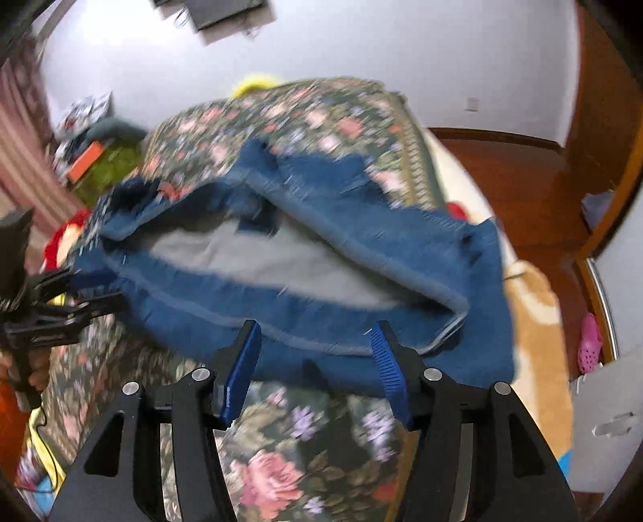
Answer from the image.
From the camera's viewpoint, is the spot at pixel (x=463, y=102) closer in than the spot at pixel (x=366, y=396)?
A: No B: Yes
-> A
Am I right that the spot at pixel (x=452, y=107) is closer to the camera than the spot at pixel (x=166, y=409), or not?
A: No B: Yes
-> A
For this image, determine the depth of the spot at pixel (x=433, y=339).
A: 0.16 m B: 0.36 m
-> A
